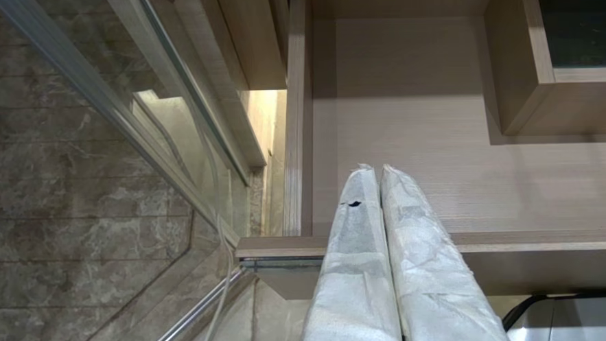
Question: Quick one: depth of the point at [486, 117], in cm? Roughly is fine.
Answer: About 54 centimeters from the camera.

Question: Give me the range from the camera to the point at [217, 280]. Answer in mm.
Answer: I'd say 704 millimeters.

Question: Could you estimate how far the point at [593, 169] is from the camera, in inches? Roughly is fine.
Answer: About 20 inches from the camera.

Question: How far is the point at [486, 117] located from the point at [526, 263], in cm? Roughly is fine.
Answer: About 27 centimeters.

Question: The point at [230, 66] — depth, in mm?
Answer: Roughly 546 millimeters.

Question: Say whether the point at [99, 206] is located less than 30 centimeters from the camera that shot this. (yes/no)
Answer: no

